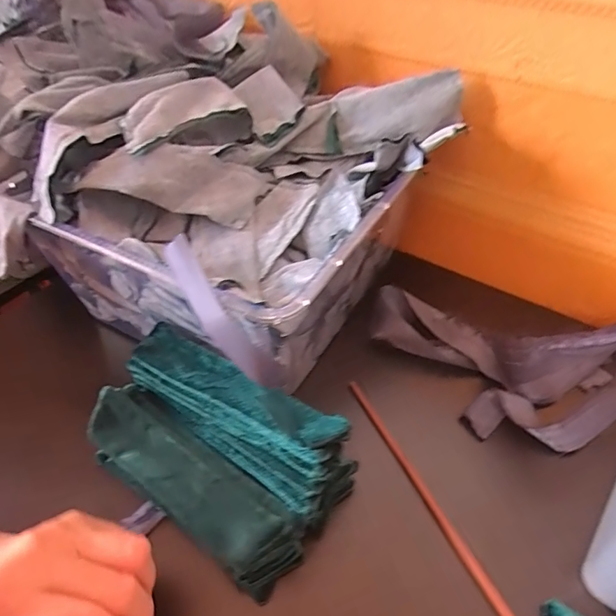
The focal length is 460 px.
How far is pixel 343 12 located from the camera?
1.580ft

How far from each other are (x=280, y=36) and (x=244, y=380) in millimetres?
317

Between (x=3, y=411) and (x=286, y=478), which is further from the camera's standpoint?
(x=3, y=411)

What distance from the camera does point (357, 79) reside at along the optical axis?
0.515 m

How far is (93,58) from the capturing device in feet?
1.346

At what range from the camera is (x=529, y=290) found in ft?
1.696

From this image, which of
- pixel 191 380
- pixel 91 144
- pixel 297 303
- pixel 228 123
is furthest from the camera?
pixel 228 123

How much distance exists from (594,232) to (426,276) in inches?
9.38

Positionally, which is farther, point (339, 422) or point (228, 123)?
point (228, 123)

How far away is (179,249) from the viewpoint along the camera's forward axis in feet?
1.009

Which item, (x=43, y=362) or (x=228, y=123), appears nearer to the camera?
(x=228, y=123)

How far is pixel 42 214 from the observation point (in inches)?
14.16

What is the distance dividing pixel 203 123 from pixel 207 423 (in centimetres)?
24.6

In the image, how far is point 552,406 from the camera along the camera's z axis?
409 mm

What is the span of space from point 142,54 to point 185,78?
5.4 centimetres

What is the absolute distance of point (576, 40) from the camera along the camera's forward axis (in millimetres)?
392

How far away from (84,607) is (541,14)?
1.655 feet

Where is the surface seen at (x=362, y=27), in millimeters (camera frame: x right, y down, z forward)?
(49, -258, 479)

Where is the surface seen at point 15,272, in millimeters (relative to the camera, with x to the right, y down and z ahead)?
(-346, -39, 528)

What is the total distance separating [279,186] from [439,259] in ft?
0.724

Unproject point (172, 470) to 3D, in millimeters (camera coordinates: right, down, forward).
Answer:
(-102, 122, 321)

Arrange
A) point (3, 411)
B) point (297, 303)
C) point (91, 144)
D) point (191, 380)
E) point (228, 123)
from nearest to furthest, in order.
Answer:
point (297, 303)
point (191, 380)
point (91, 144)
point (228, 123)
point (3, 411)

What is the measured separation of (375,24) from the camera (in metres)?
0.471
